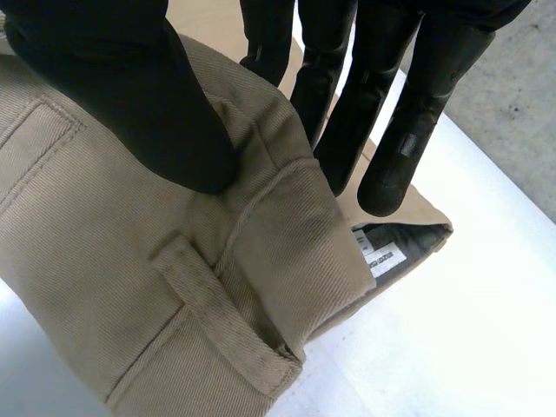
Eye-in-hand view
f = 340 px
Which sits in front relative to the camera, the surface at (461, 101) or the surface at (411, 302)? The surface at (411, 302)
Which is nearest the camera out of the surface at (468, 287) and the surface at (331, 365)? The surface at (331, 365)
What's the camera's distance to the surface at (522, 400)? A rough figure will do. 34 cm
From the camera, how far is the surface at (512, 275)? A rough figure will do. 44 cm
